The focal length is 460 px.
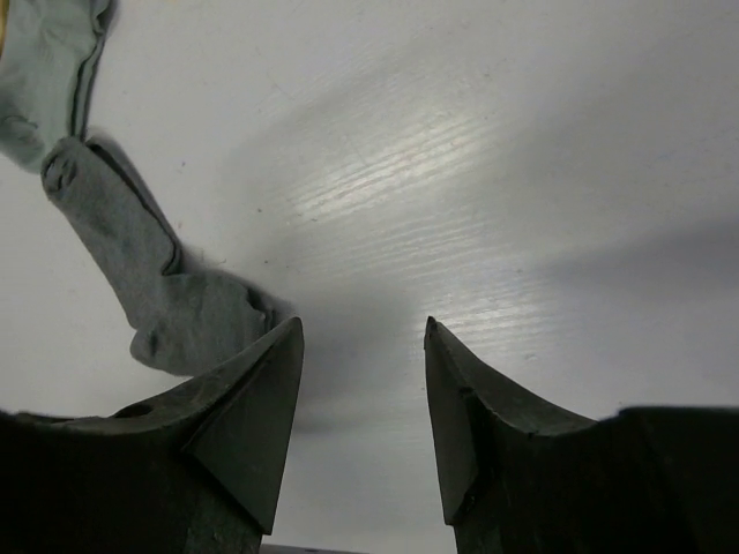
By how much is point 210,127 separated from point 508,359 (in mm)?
218

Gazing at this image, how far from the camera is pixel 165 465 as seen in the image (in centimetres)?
5.6

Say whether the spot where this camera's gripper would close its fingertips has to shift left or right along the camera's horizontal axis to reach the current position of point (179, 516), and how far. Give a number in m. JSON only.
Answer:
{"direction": "left", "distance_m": 0.023}

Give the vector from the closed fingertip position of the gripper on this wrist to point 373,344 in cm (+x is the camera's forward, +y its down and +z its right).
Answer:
(10.9, 2.1, 0.2)

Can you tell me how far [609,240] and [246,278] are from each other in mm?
210

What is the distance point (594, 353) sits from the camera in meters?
0.20

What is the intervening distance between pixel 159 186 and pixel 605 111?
273 millimetres

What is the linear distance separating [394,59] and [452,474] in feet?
0.61

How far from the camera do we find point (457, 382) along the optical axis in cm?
9.2

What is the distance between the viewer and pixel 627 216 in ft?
0.60

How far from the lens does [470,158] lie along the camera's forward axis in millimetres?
207

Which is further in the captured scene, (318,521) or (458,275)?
(318,521)

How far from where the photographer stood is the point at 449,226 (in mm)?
220

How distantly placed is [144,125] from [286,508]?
288 millimetres

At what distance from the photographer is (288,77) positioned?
24.1 centimetres

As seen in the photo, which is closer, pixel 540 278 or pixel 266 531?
pixel 266 531

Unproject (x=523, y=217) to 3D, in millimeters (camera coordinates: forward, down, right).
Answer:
(202, -26, 65)

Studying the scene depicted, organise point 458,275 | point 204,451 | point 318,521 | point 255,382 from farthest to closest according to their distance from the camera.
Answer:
point 318,521, point 458,275, point 255,382, point 204,451

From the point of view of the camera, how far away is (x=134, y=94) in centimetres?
29.8

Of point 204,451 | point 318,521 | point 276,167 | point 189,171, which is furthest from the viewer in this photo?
point 318,521

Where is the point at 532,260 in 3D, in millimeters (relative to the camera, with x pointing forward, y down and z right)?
(205, -7, 70)

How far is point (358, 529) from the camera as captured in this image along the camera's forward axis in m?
0.30

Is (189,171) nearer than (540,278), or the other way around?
(540,278)

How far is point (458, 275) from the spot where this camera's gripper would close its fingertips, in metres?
0.09

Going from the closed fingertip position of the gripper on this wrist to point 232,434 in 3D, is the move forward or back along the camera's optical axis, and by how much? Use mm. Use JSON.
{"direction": "back", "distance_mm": 69}

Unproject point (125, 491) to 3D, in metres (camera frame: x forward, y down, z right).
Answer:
(0.053, 0.026, -0.030)

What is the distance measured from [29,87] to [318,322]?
28.5 cm
